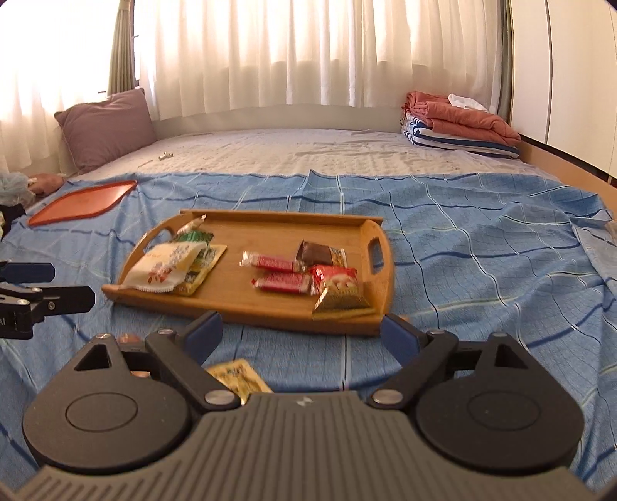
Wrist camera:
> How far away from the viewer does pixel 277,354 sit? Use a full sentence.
Pixel 277,354 is at a depth of 0.265 metres.
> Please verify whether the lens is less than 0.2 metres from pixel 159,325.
no
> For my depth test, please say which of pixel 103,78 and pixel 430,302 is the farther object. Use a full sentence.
Of the two, pixel 103,78 and pixel 430,302, the farther is pixel 103,78.
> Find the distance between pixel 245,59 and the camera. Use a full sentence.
In this image, the depth of pixel 245,59 is roughly 1.342 metres.
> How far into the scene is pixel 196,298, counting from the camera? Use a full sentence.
The camera sees pixel 196,298 at a depth of 0.327 metres.
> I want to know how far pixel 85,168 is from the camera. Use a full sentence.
The distance between the lens and pixel 85,168 is 1.066 metres.
